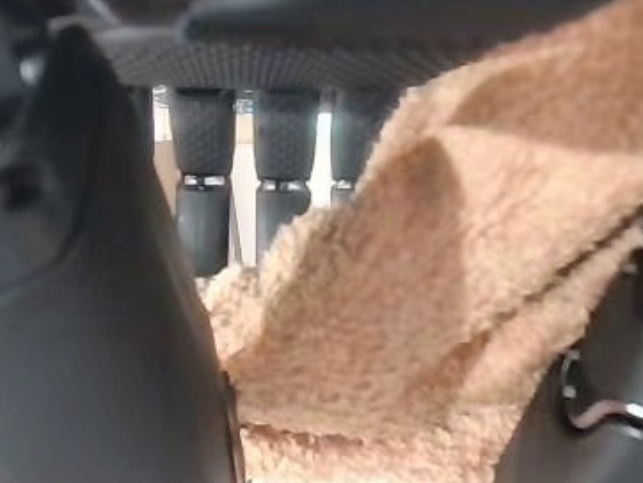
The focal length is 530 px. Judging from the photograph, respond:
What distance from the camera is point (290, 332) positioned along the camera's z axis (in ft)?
0.321

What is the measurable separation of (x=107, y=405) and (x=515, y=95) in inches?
3.07

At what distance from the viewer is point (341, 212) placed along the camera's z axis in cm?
9.5

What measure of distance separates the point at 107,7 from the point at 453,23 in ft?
0.124

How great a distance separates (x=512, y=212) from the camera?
0.317ft

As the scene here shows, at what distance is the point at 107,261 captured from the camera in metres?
0.058

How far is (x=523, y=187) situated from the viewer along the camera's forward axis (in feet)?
0.313

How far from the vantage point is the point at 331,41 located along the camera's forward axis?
62 millimetres

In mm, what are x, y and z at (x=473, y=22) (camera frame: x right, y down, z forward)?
(16, -24, 62)

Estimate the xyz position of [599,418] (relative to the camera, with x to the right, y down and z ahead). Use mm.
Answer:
(46, 29, 100)

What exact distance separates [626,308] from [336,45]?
0.068 metres

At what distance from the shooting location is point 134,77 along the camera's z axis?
0.081 m

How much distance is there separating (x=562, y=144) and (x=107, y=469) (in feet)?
0.281

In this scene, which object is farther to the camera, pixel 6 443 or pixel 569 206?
pixel 569 206

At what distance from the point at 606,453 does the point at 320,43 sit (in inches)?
3.21

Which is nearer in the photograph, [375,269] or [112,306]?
[112,306]

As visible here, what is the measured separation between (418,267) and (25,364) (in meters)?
0.065

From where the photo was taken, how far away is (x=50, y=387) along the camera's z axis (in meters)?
0.061

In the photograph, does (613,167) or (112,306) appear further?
(613,167)

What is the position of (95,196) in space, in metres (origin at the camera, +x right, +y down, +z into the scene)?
(-0.024, -0.005, 0.055)

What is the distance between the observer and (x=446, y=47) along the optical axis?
6.8 centimetres
